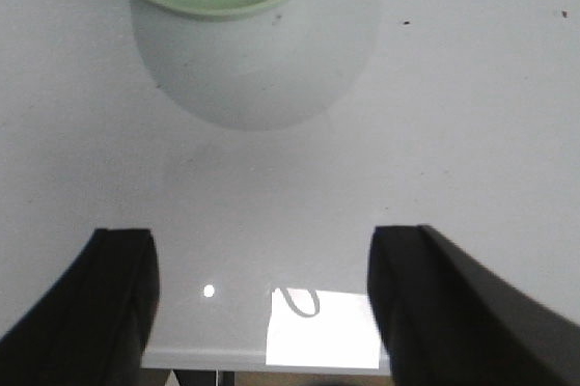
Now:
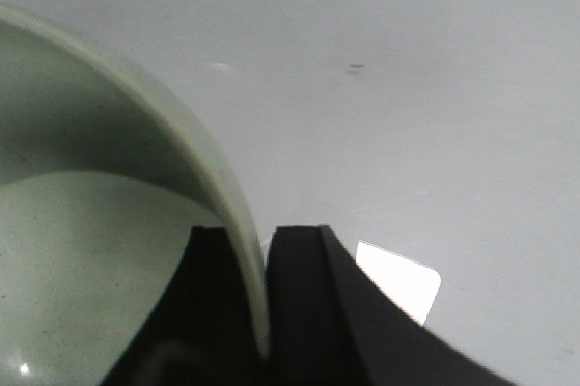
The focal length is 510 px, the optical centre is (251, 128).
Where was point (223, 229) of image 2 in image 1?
on the gripper
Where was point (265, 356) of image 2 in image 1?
on the gripper
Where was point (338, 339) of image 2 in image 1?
on the gripper
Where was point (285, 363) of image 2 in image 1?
on the gripper
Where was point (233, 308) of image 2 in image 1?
on the gripper
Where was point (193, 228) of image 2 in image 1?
on the gripper
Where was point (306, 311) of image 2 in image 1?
on the gripper
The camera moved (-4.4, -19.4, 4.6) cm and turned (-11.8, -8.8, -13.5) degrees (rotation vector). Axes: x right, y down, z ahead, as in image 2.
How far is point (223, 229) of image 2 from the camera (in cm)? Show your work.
Same point in image 1: it moves with the camera, so can't triangulate
Depth by eye ≈ 11.3 cm
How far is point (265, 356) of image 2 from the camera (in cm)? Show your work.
Same point in image 1: it moves with the camera, so can't triangulate
Depth by eye ≈ 8.2 cm
